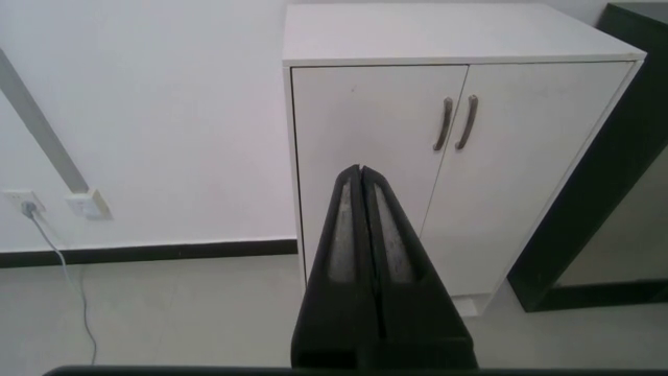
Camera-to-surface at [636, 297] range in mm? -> 1193 mm
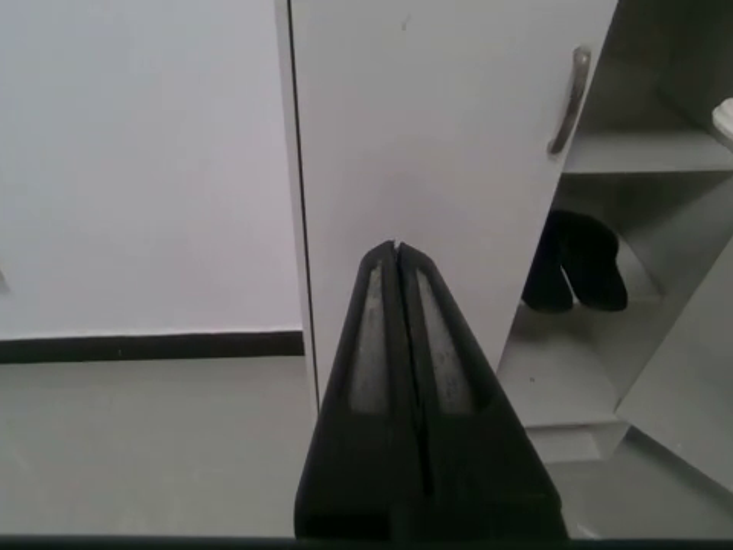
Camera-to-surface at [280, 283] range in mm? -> 1037 mm
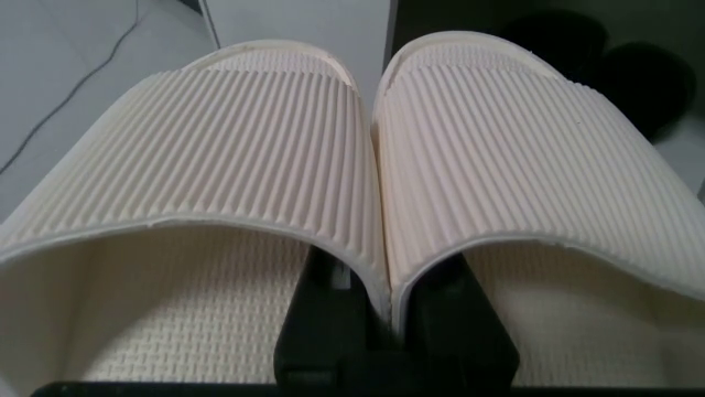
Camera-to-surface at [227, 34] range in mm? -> 433 mm
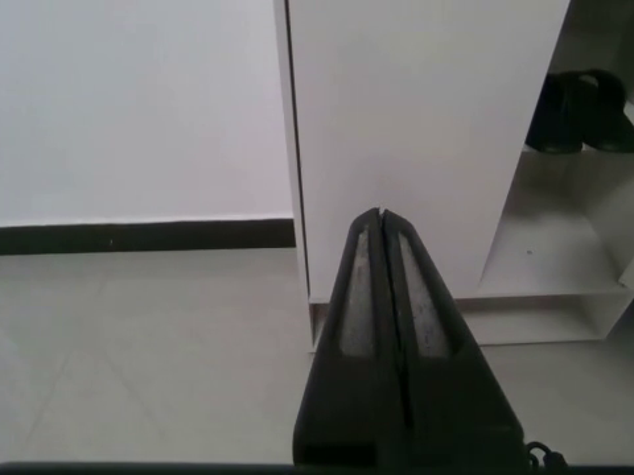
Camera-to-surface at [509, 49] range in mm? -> 436 mm
